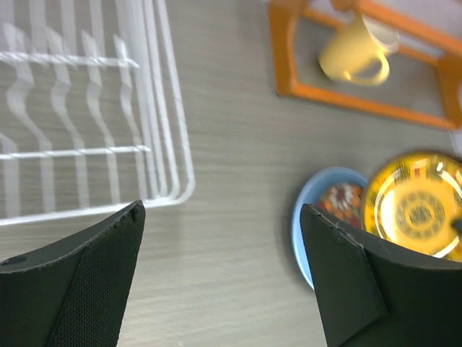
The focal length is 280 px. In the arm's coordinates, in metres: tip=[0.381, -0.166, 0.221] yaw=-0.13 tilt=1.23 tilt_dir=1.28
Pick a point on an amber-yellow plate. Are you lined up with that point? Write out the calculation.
Amber-yellow plate: pixel (413, 198)
Going straight down, the gripper lands at: (156, 241)
Error right in the image: about 0.256 m
Error up in the image: about 0.043 m
Image right, in the arm's axes = (cos(yaw), sin(yaw)) = (cos(-0.13), sin(-0.13)) = (0.992, -0.130)
Image up, in the arm's axes = (-sin(yaw), cos(yaw)) = (0.130, 0.992)
Move = error right * image right + error up * image up = 0.256 * (0.992, -0.130) + 0.043 * (0.130, 0.992) = (0.260, 0.009) m
Goal = tip + move = (0.381, -0.166) + (0.260, 0.009) = (0.641, -0.157) m
Distance to move = sqrt(0.260^2 + 0.009^2) = 0.260 m
Lined up (within 0.02 m)? 0.260 >= 0.02, so no
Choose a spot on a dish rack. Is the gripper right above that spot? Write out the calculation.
Dish rack: pixel (94, 131)
Going straight down, the gripper lands at: (156, 241)
Error right in the image: about -0.081 m
Error up in the image: about 0.121 m
Image right, in the arm's axes = (cos(yaw), sin(yaw)) = (cos(-0.13), sin(-0.13)) = (0.992, -0.130)
Image up, in the arm's axes = (-sin(yaw), cos(yaw)) = (0.130, 0.992)
Move = error right * image right + error up * image up = -0.081 * (0.992, -0.130) + 0.121 * (0.130, 0.992) = (-0.065, 0.131) m
Goal = tip + move = (0.381, -0.166) + (-0.065, 0.131) = (0.316, -0.035) m
Distance to move = sqrt((-0.065)^2 + 0.131^2) = 0.146 m
Lined up (within 0.02 m)? 0.146 >= 0.02, so no
